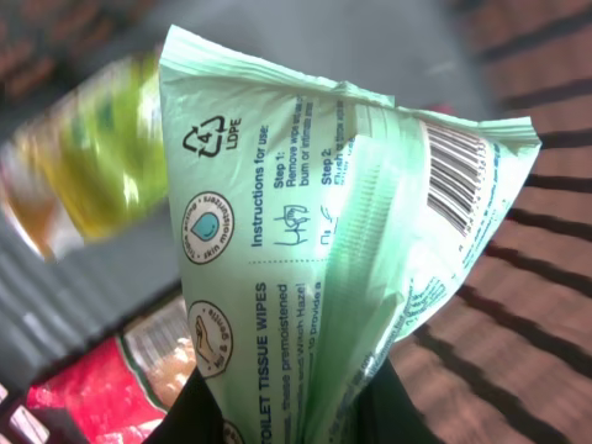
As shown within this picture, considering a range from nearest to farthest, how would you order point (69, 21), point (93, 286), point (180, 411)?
point (180, 411)
point (69, 21)
point (93, 286)

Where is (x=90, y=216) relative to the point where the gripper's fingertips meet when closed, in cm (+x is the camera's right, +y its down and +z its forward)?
(-10.4, -3.7, 11.1)

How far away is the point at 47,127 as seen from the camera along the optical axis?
0.684ft

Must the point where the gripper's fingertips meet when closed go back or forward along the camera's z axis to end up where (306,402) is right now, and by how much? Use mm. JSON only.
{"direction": "back", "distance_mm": 30}

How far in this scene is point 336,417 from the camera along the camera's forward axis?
2.41 inches

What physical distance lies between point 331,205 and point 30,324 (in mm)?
261

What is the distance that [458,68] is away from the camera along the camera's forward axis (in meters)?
0.28

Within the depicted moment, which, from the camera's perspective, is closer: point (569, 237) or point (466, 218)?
point (466, 218)

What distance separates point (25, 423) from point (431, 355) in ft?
0.81

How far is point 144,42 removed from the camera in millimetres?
231

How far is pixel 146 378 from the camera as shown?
241 mm

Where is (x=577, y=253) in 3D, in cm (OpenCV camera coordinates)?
(15.4, 1.7, 22.2)

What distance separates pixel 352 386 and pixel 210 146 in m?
0.05

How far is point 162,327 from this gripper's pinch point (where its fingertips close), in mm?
173

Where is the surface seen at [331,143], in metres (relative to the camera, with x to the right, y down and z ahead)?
(0.006, -0.014, 0.071)

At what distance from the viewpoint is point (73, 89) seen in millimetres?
228

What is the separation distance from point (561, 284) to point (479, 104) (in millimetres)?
135

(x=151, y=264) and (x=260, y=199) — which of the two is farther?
(x=151, y=264)

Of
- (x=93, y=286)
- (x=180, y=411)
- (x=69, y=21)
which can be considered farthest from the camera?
(x=93, y=286)

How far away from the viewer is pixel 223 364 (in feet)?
0.21

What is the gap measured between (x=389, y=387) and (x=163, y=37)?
0.24 meters

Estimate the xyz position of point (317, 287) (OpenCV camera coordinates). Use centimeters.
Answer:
(0.4, 1.1, 6.7)

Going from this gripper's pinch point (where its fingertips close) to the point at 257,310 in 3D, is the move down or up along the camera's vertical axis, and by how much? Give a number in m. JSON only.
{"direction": "up", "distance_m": 0.020}

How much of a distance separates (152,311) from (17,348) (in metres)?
0.09

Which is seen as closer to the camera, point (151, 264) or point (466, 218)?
point (466, 218)

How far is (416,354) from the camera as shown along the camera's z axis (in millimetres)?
230

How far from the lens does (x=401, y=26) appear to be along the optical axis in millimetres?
270
